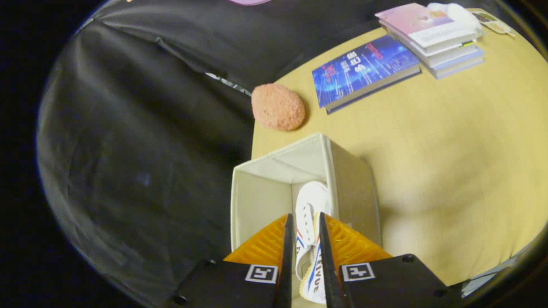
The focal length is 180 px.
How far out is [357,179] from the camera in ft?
0.790

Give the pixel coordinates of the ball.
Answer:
(277, 106)

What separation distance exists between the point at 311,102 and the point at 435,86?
346 millimetres

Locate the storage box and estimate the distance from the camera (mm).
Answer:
[259,192], 364 mm

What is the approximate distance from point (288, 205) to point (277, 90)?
1.153 feet

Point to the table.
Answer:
(447, 153)

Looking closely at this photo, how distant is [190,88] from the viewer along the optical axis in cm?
66.8

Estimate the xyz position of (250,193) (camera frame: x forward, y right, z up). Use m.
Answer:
(0.350, -0.048, -0.088)

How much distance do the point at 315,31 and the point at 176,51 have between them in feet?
2.008

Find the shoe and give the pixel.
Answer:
[311, 208]

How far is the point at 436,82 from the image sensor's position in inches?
9.32

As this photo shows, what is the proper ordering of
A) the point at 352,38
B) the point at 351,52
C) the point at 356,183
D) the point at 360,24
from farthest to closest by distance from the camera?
the point at 352,38 → the point at 360,24 → the point at 351,52 → the point at 356,183

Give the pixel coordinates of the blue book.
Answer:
[361,71]

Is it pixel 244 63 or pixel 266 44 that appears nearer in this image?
pixel 266 44

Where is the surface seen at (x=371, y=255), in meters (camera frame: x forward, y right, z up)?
(0.076, 0.050, -0.067)

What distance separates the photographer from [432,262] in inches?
6.33

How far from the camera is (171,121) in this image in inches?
23.42

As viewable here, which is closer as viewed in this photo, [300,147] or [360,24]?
[300,147]

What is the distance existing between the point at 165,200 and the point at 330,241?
57.8cm

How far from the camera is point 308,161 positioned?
0.928 ft

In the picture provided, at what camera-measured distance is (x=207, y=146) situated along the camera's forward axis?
68.1cm

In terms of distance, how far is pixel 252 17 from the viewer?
49.5cm
